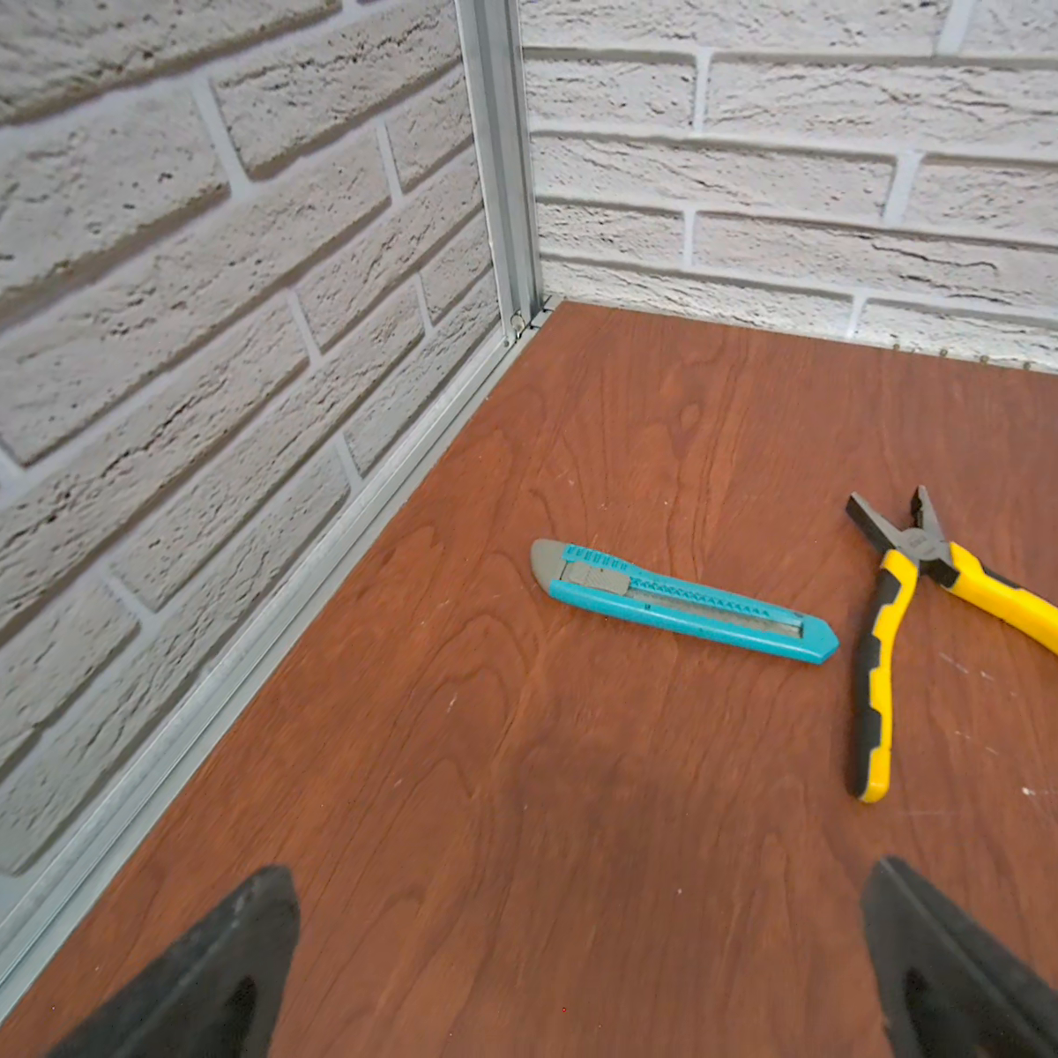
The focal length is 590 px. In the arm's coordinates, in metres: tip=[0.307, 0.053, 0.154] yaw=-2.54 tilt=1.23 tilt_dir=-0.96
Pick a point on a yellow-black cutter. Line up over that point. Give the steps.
Yellow-black cutter: at (918, 553)
Where the gripper would land: (600, 1021)
Gap right in the image: about 0.167 m
Gap up in the image: about 0.178 m
Image right, in the arm's axes = (cos(yaw), sin(yaw)) = (cos(-2.54), sin(-2.54)) = (-0.824, -0.566)
Image up, in the arm's axes = (-sin(yaw), cos(yaw)) = (0.566, -0.824)
Move = gap right * image right + gap up * image up = 0.167 * (-0.824, -0.566) + 0.178 * (0.566, -0.824) = (-0.037, -0.241) m
Target = tip + move = (0.307, 0.053) + (-0.037, -0.241) = (0.270, -0.188) m
Length of the move = sqrt((-0.037)^2 + (-0.241)^2) = 0.244 m
Lined up already (within 0.02 m)? 0.244 >= 0.02, so no
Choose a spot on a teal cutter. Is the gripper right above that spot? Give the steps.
Teal cutter: at (589, 578)
Where the gripper would land: (600, 1021)
Gap right in the image: about -0.003 m
Gap up in the image: about 0.171 m
Image right, in the arm's axes = (cos(yaw), sin(yaw)) = (cos(-2.54), sin(-2.54)) = (-0.824, -0.566)
Image up, in the arm's axes = (-sin(yaw), cos(yaw)) = (0.566, -0.824)
Move = gap right * image right + gap up * image up = -0.003 * (-0.824, -0.566) + 0.171 * (0.566, -0.824) = (0.099, -0.139) m
Target = tip + move = (0.307, 0.053) + (0.099, -0.139) = (0.406, -0.086) m
Length of the move = sqrt(0.099^2 + (-0.139)^2) = 0.171 m
Lined up (within 0.02 m)? 0.171 >= 0.02, so no
